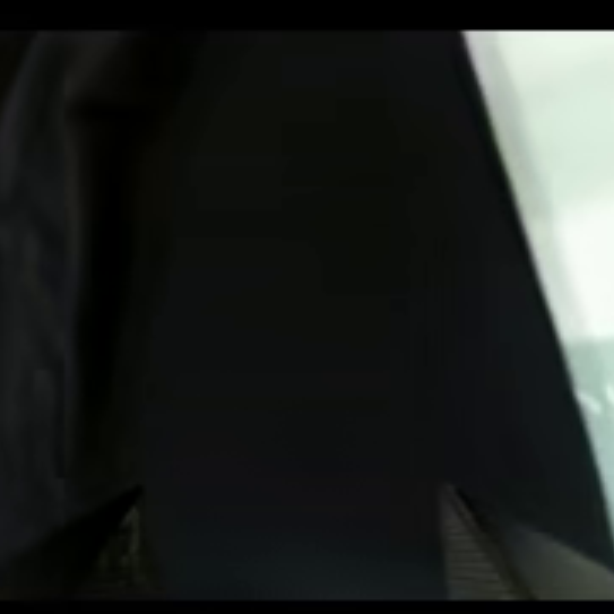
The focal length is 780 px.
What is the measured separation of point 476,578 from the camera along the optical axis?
0.168 meters

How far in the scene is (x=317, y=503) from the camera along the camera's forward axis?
0.290 meters

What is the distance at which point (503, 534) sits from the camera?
0.526 feet

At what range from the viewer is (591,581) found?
138 millimetres

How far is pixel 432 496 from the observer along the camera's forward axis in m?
0.278

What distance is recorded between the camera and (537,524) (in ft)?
0.881

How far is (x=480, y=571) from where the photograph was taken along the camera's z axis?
16.6 cm

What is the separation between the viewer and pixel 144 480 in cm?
32.1

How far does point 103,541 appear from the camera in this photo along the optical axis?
6.22 inches

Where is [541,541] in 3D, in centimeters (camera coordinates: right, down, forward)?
(4.8, 4.8, 15.8)

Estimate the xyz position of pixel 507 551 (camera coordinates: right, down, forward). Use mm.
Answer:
(40, 48, 152)
